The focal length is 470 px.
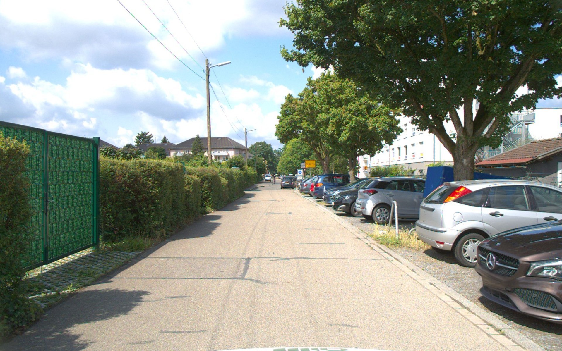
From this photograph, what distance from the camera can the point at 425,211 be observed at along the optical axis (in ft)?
30.0

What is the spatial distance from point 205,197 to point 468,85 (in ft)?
40.3

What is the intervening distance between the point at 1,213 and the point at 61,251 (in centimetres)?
366

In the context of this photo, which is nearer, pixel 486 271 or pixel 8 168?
pixel 8 168

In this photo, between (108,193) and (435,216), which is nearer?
(435,216)

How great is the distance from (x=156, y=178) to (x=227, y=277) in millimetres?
4240

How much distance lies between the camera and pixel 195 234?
1194 centimetres

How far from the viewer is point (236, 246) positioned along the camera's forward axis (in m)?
10.1

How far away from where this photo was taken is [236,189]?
30.1 meters

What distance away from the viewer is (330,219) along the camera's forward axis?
16.6 meters

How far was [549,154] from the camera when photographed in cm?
1993

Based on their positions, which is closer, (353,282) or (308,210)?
(353,282)

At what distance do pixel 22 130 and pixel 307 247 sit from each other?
580 centimetres

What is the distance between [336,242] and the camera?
10870mm

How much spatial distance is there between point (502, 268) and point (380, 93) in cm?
749

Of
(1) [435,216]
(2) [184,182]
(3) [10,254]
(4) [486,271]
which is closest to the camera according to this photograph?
(3) [10,254]

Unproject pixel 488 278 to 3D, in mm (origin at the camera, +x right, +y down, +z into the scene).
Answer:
(2332, 1166, 5435)

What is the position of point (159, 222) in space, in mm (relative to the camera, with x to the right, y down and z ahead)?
(-2852, 1072, 10656)

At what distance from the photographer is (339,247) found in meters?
10.1

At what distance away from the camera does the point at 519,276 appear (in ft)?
16.3

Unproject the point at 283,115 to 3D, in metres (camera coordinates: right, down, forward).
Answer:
(-0.18, -4.75, 41.51)

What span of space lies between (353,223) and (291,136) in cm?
2744

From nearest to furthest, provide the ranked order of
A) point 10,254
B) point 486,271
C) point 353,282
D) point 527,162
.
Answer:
point 10,254 → point 486,271 → point 353,282 → point 527,162
